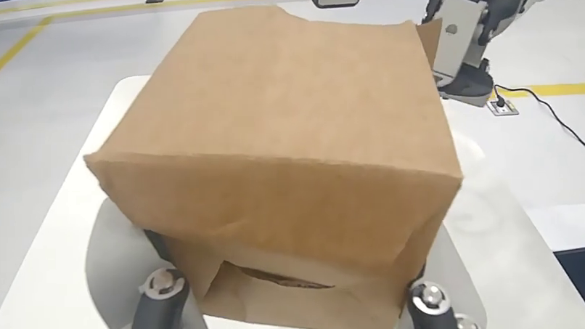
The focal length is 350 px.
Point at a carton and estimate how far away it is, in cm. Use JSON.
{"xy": [280, 110], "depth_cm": 8.2}
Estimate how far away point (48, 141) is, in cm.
157.0
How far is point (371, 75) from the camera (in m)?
0.095
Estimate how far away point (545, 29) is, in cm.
223.8
